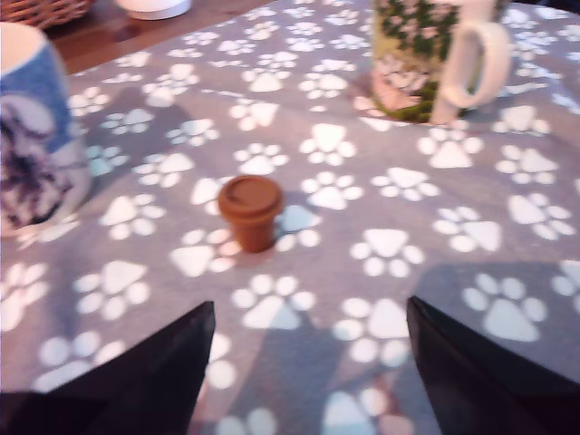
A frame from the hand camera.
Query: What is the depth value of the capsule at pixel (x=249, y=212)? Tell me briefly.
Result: Approximately 6.8 inches.
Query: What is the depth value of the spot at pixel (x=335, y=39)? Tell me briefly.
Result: Approximately 14.4 inches.
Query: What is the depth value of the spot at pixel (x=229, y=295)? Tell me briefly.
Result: Approximately 7.0 inches.
